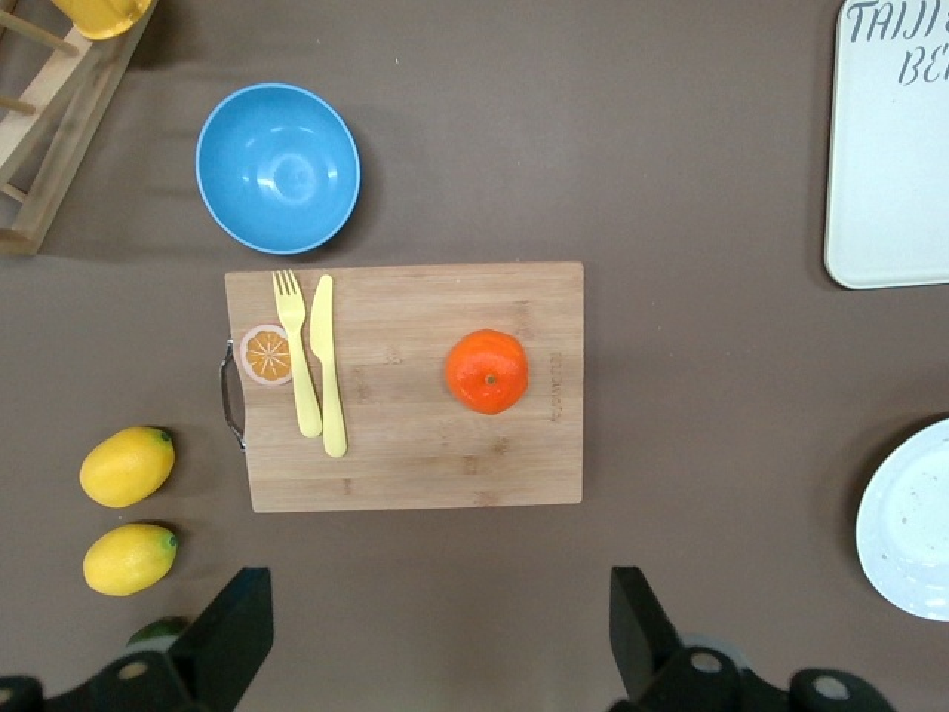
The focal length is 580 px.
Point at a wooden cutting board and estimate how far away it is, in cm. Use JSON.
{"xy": [423, 453], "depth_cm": 56.2}
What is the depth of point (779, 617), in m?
0.613
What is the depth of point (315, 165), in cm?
50.7
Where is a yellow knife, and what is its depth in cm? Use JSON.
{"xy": [321, 315], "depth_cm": 53.0}
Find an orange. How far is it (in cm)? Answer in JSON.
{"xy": [485, 367], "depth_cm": 48.6}
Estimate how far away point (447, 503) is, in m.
0.573
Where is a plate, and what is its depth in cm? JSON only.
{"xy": [905, 505], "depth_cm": 58.2}
